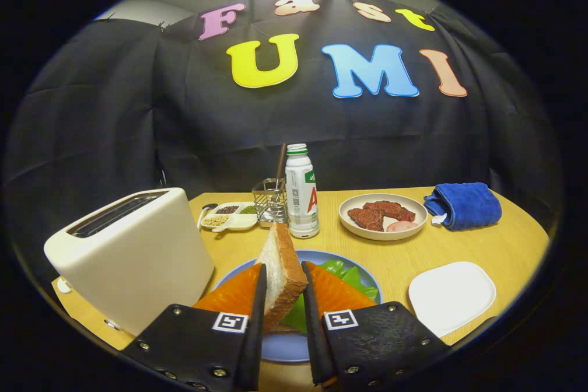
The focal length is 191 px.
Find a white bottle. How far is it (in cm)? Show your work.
Pixel: (301, 190)
Edges: (286, 192), (316, 190)
Size in the image = √((316 - 286)² + (192 - 190)²) = 30 px
Physical size ≈ 6.0 cm
Distance from the camera = focal length · physical size / size in the image = 191 · 6.0 / 30 = 38.2 cm
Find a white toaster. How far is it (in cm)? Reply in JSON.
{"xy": [135, 251], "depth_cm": 13.6}
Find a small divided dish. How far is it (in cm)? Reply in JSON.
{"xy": [233, 215], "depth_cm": 51.5}
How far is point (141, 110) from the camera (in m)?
0.71
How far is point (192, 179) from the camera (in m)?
0.86
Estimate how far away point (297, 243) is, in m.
0.39
